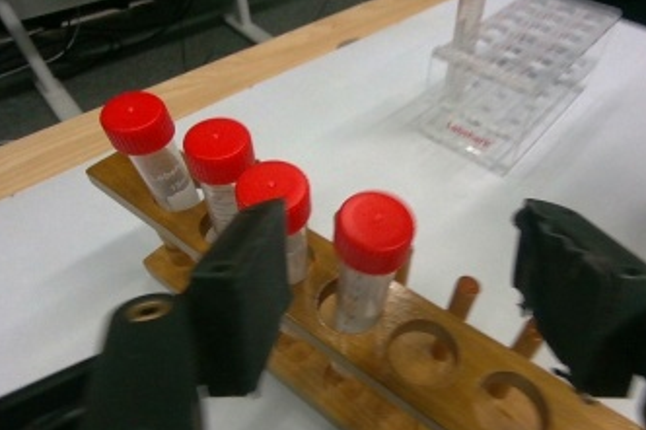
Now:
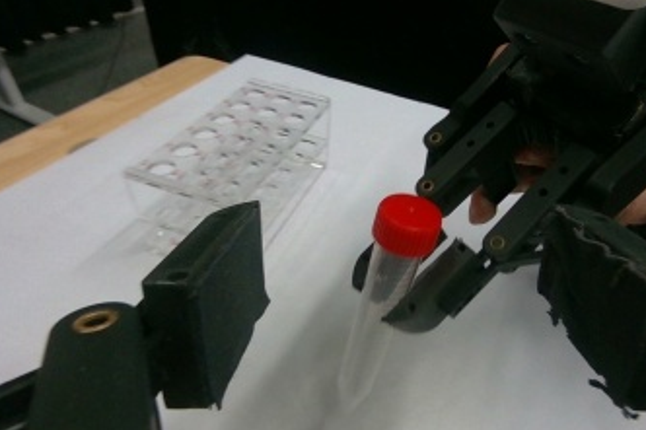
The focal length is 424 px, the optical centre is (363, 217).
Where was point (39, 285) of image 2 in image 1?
[334, 141]
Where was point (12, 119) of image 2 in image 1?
[239, 37]
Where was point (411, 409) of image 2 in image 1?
out of view
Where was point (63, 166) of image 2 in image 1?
[341, 54]
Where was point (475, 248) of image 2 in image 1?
out of view
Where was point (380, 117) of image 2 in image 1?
[641, 53]
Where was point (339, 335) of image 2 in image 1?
hidden
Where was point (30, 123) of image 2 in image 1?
[252, 41]
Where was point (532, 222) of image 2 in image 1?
moved
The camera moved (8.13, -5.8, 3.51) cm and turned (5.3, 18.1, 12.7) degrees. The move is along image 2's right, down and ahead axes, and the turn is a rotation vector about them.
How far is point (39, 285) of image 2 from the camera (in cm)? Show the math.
Same point in image 1: (334, 141)
Lens distortion: small
Without the rotation = (334, 141) rotated by (-5.3, -18.1, -12.7) degrees = (181, 201)
Disparity in x = 181 - 39 = 142 px
Pixels from centre = 181 - 363 = -182 px
Depth = (focal length * move right - pixels from centre * move ahead) / disparity = (424 * 8.13 - (-182) * 3.51) / 142 = (3447.12 - (-638.82)) / 142 = 4085.94 / 142 = 28.8 cm
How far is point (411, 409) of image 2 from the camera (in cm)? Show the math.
Same point in image 1: out of view, so can't triangulate
Depth by eye ≈ 24.3 cm
